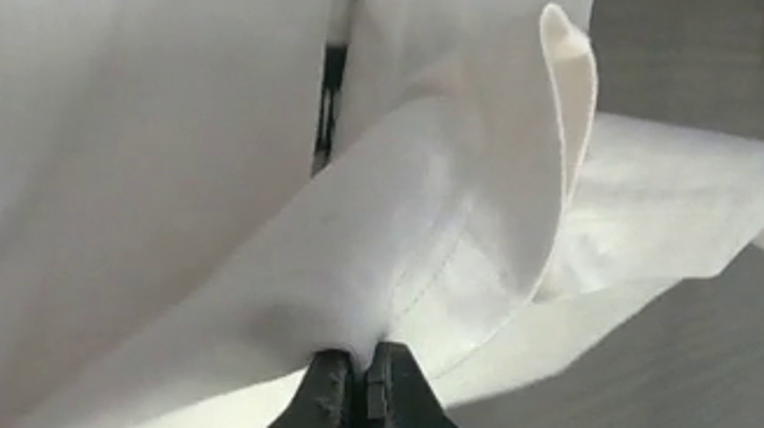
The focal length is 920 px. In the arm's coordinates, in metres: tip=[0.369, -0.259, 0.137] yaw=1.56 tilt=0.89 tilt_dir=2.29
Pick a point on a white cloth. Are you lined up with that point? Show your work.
White cloth: pixel (133, 266)
Going straight down, the gripper lands at: (282, 307)
Gap right in the picture ~ 0.020 m (measured in the arm's xy plane; from this camera angle, the point appears left of the landing spot)
Gap up in the picture ~ -0.023 m (measured in the arm's xy plane; from this camera angle, the point appears above the landing spot)
Picture right, in the arm's axes = (cos(yaw), sin(yaw)) = (cos(1.56), sin(1.56)) = (0.011, 1.000)
Picture up, in the arm's axes = (-sin(yaw), cos(yaw)) = (-1.000, 0.011)
Move = gap right * picture right + gap up * picture up = 0.020 * (0.011, 1.000) + (-0.023) * (-1.000, 0.011) = (0.023, 0.020) m
Goal = tip + move = (0.369, -0.259) + (0.023, 0.020) = (0.392, -0.239) m
Length of the move = sqrt(0.023**2 + 0.020**2) = 0.030 m
Lined up (within 0.02 m)? 0.030 >= 0.02, so no
